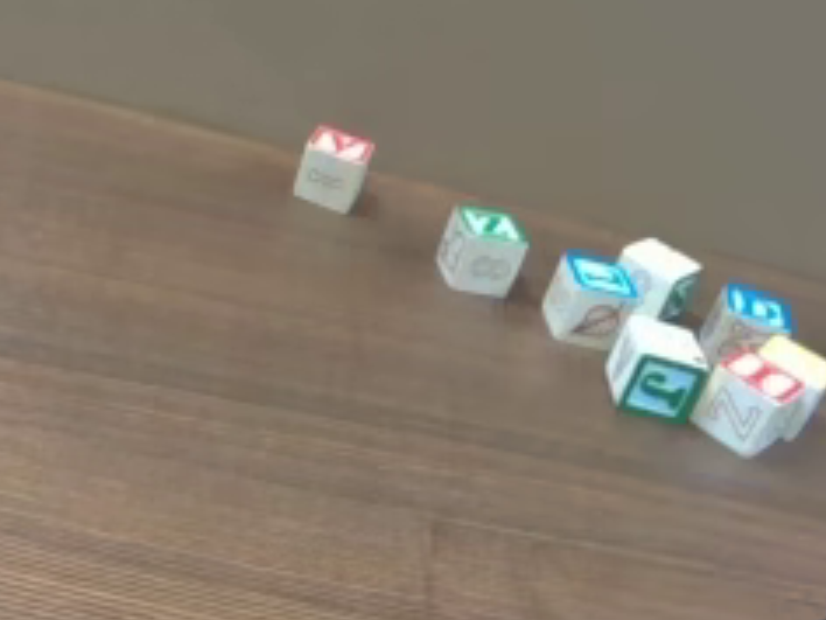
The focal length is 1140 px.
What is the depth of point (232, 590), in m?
0.34
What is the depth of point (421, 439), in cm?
42.6
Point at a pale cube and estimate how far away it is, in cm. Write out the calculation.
Pixel: (589, 302)
Opposite edges: (568, 342), (608, 261)
Size in the image = sqrt((608 - 568)^2 + (342 - 261)^2) = 90 px
Real size: about 4.2 cm
Distance = focal length * real size / size in the image = 1140 * 4.2 / 90 = 53.2 cm
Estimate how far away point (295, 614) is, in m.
0.34
